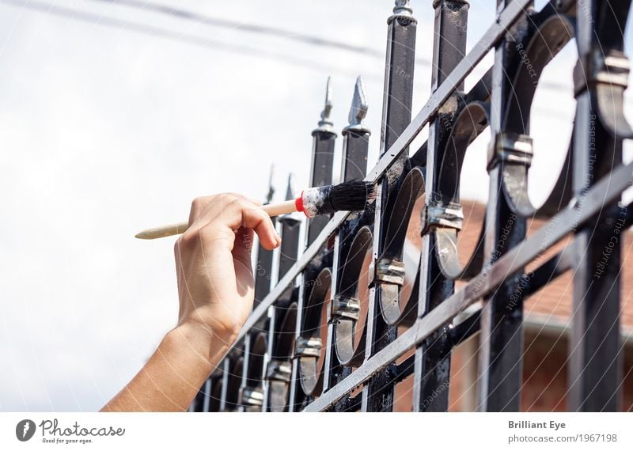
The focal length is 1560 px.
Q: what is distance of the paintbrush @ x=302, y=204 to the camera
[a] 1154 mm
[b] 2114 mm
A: a
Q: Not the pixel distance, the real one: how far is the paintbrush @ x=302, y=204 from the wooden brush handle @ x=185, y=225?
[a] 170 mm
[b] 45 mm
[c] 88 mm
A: c
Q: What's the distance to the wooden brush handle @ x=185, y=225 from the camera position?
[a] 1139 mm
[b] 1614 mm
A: a
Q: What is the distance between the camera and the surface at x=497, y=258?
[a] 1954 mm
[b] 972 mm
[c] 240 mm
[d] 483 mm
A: b
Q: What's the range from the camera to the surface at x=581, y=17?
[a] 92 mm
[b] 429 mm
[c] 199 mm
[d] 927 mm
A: d
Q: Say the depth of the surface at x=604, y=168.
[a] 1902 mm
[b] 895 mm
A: b
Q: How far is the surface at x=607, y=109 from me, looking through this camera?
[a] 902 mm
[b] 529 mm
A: a
